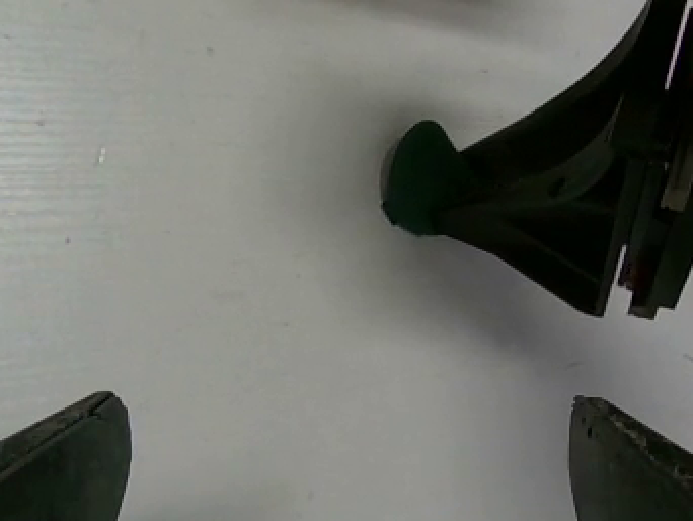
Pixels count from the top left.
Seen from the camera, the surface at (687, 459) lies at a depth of 10.5 cm.
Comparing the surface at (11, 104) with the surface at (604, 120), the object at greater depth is the surface at (604, 120).
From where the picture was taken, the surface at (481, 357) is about 34.9 cm away.
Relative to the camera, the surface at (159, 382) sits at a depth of 25.2 cm.
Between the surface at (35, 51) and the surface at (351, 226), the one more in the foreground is the surface at (35, 51).
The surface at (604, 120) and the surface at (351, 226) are 9.9 cm apart.
